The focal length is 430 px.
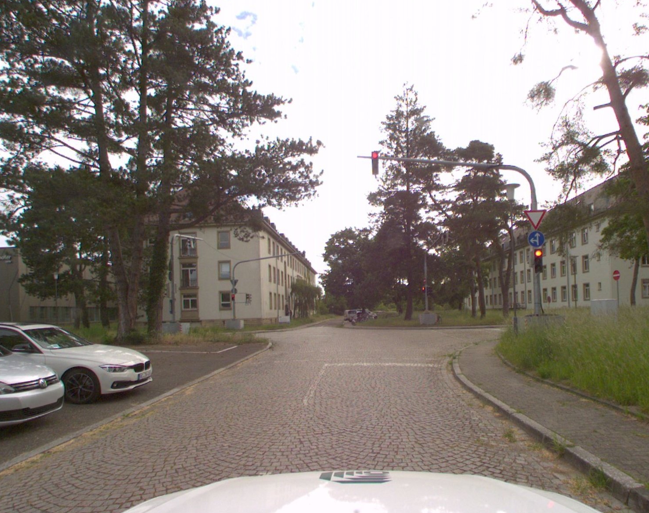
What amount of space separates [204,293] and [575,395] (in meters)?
47.0

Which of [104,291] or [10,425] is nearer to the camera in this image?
[10,425]

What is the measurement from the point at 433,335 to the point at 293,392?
17.6 meters

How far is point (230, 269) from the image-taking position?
49981 mm

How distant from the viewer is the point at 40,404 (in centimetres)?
598

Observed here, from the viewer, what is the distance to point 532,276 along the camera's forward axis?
6855cm

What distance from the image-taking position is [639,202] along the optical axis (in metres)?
15.6

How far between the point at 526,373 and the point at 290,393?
16.4ft

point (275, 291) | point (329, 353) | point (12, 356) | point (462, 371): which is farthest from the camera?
point (275, 291)

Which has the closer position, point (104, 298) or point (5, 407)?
point (5, 407)

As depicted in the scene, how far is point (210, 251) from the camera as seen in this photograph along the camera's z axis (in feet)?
165

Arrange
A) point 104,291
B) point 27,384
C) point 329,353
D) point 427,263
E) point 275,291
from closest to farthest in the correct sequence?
point 27,384 < point 329,353 < point 427,263 < point 104,291 < point 275,291

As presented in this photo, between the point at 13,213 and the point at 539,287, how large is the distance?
67.0 m

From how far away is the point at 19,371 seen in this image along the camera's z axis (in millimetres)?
6029

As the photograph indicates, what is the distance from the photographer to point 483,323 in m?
34.3

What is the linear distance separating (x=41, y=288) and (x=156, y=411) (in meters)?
41.7

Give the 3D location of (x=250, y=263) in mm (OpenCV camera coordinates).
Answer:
(-8440, 1010, 49836)

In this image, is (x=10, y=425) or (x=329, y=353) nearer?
(x=10, y=425)

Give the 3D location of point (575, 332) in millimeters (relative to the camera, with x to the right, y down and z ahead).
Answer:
(4741, 1402, 7657)

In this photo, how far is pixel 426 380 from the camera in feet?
30.5

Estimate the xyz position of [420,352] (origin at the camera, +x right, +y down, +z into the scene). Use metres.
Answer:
(3.47, 3.44, 14.86)

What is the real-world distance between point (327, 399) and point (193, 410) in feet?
7.38

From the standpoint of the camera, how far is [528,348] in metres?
10.2
